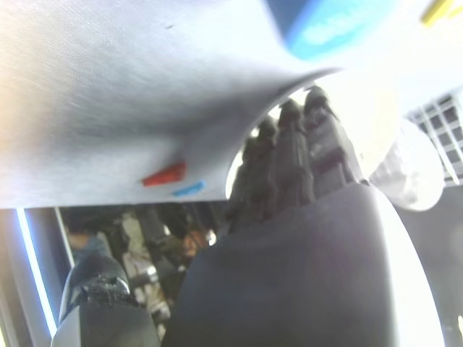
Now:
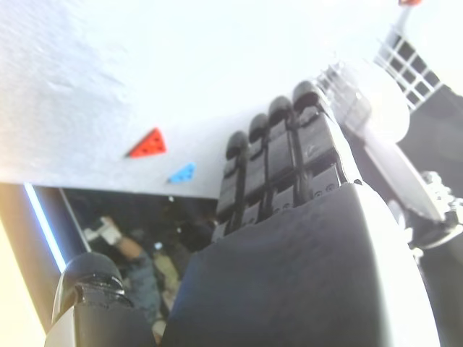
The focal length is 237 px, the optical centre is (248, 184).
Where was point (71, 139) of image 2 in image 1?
[82, 174]
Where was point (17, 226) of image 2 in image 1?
out of view
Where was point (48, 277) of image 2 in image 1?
[13, 264]
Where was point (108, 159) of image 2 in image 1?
[117, 185]
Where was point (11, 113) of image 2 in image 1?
[10, 159]
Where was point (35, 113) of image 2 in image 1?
[43, 158]
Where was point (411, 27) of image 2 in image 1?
out of view
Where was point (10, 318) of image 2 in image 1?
out of view
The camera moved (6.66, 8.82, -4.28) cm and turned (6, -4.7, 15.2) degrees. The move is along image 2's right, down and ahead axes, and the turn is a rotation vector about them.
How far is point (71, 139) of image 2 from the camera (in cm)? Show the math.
Match in image 1: (82, 174)
Lens distortion: small
Corrected for the turn = (82, 174) rotated by (-6, 4.7, -15.2) degrees = (114, 238)
Shift in y = 238 - 139 = 99 px
Pixels from centre = 238 - 184 = 54 px
Depth = (focal length · move down - pixels from centre · move ahead) / shift = (237 · 8.82 - 54 · (-4.28)) / 99 = (2090.34 - (-231.12)) / 99 = 2321.46 / 99 = 23.4 cm
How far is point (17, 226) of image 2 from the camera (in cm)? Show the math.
Match in image 1: out of view, so can't triangulate
Depth ≈ 43.3 cm
